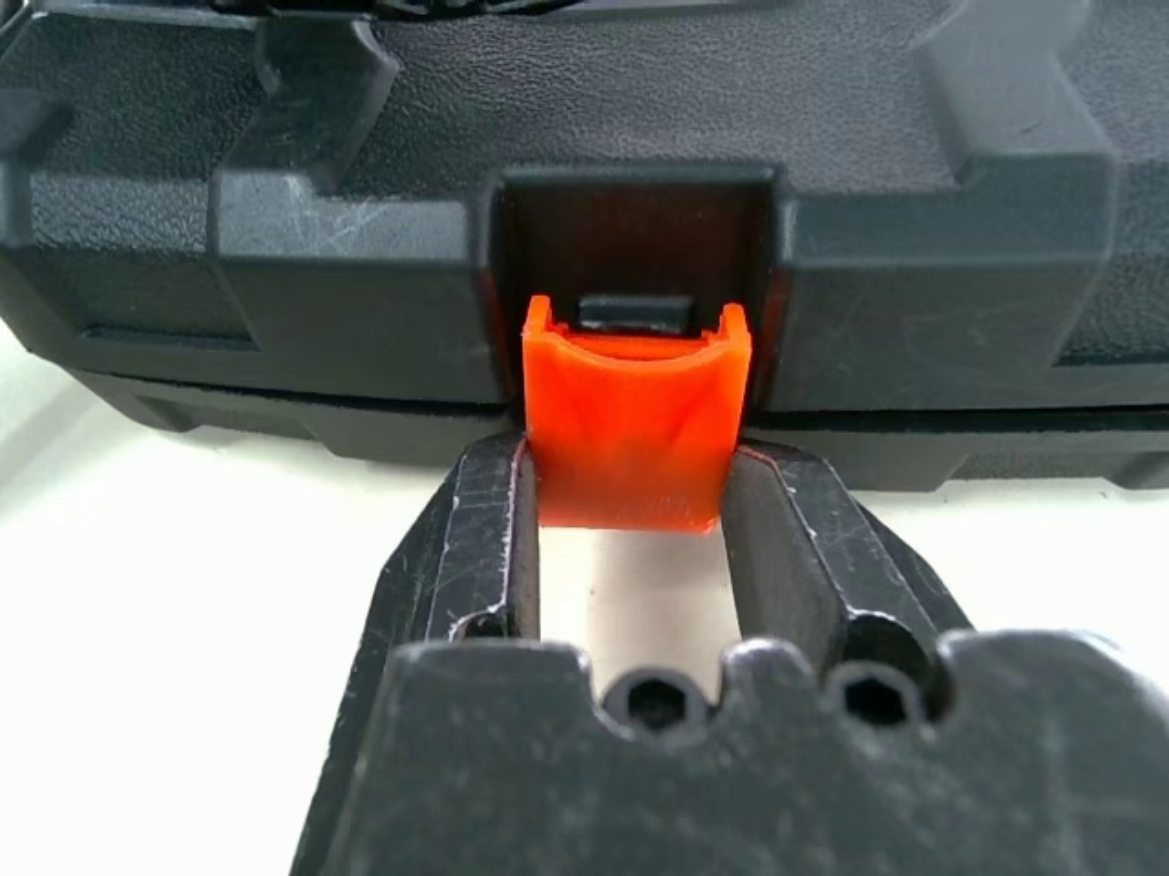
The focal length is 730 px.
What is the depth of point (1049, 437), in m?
0.107
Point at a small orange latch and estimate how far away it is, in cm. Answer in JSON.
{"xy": [631, 415], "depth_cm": 8.9}
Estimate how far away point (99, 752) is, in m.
0.117
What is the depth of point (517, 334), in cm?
10.0
